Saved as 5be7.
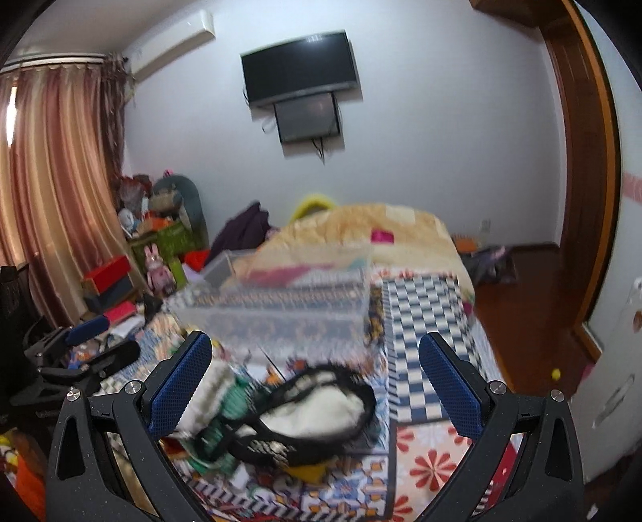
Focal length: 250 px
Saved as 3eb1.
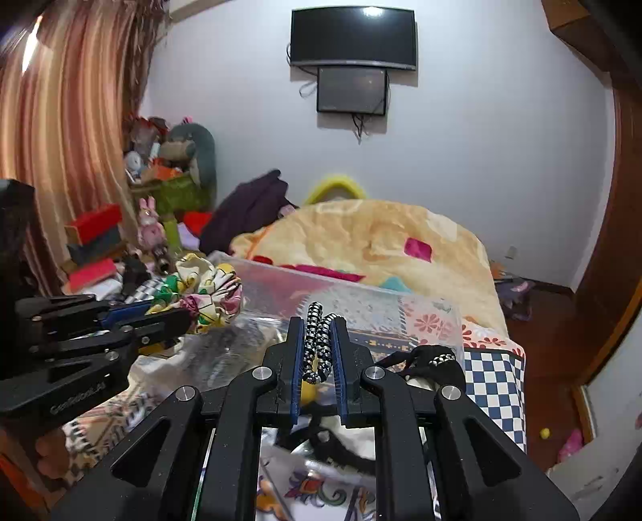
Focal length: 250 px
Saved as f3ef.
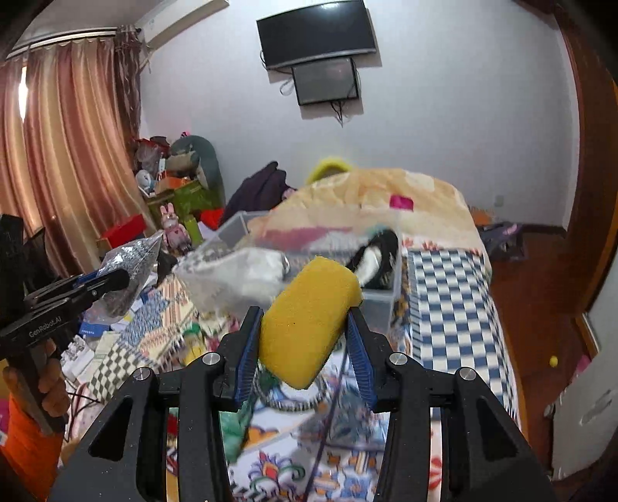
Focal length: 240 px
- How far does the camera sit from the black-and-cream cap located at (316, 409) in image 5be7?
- Approximately 168 mm
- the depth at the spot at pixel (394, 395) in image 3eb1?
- Approximately 65 mm
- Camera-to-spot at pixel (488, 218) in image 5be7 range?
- Approximately 1509 mm
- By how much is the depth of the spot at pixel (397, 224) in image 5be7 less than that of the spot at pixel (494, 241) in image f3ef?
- 228 mm
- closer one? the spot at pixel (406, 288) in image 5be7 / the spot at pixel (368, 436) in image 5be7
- The spot at pixel (368, 436) in image 5be7
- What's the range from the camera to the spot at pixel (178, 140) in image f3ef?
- Approximately 1648 mm
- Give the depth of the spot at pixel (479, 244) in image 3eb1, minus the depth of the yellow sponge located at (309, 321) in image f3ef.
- 587 mm
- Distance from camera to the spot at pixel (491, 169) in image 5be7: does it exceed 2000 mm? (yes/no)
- No
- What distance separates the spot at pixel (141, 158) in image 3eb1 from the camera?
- Approximately 1414 mm
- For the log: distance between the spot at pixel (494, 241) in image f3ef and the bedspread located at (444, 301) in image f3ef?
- Approximately 1308 mm
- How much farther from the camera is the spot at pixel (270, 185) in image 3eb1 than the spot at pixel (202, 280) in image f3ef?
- 681 mm
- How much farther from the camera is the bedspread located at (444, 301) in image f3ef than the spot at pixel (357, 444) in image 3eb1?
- 121 mm
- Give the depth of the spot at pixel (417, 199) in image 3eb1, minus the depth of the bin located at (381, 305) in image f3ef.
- 1216 mm
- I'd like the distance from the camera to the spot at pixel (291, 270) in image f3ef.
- Approximately 346 mm
